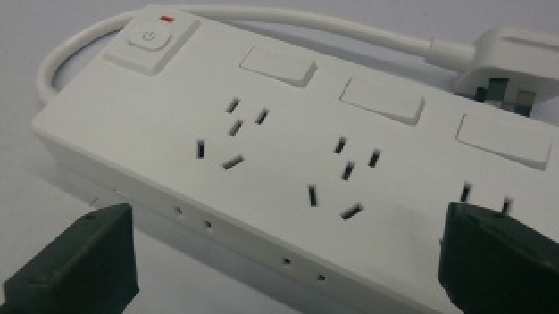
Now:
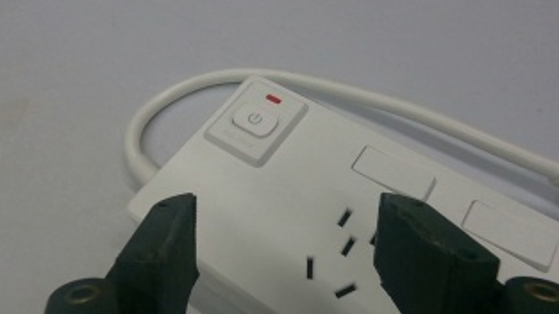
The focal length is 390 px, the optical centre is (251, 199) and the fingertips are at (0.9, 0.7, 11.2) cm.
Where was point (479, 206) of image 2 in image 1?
[356, 82]
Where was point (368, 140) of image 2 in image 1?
[255, 42]
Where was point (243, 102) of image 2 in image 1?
[138, 24]
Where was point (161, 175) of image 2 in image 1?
[62, 95]
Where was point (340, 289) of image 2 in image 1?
[227, 162]
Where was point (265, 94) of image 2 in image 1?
[159, 16]
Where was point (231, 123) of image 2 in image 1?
[127, 43]
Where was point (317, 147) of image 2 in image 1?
[207, 53]
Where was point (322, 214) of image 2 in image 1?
[211, 106]
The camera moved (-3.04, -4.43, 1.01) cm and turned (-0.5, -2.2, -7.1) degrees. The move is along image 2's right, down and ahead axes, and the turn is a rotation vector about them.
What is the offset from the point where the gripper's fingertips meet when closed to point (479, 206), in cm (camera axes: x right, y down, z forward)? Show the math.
Same point in image 1: (356, 82)
Lens distortion: small
With the camera's turn undone = (356, 82) rotated by (0.5, 2.2, 7.1) degrees = (387, 92)
Shift in y = 92 - 206 = -114 px
Pixels from centre = 92 - 199 = -107 px
Depth = (focal length * move down - pixels from centre * move ahead) / shift = (390 * (-4.43) - (-107) * 1.01) / (-114) = (-1727.7 - (-108.07)) / (-114) = -1619.63 / (-114) = 14.2 cm
Right of the camera = (x - centre x) * depth / focal length = (479 - 251) * 14.2 / 390 = 8.3 cm
Down from the camera = (y - centre y) * depth / focal length = (206 - 199) * 14.2 / 390 = 0.3 cm
From the fingertips = (right, down, depth) - fingertips = (8.3, 0.3, 14.2) - (0.9, 0.7, 11.2) = (7.4, -0.4, 3.0) cm
Between the fingers? no
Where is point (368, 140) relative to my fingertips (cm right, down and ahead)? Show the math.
Same point in image 1: (255, 42)
Lens distortion: small
With the camera's turn undone = (255, 42) rotated by (0.5, 2.2, 7.1) degrees = (290, 40)
Shift in y = 40 - 140 = -100 px
Pixels from centre = 40 - 199 = -159 px
Depth = (focal length * move down - pixels from centre * move ahead) / shift = (390 * (-4.43) - (-159) * 1.01) / (-100) = (-1727.7 - (-160.59)) / (-100) = -1567.11 / (-100) = 15.7 cm
Right of the camera = (x - centre x) * depth / focal length = (368 - 251) * 15.7 / 390 = 4.7 cm
Down from the camera = (y - centre y) * depth / focal length = (140 - 199) * 15.7 / 390 = -2.4 cm
From the fingertips = (right, down, depth) - fingertips = (4.7, -2.4, 15.7) - (0.9, 0.7, 11.2) = (3.8, -3.1, 4.5) cm
Between the fingers? no
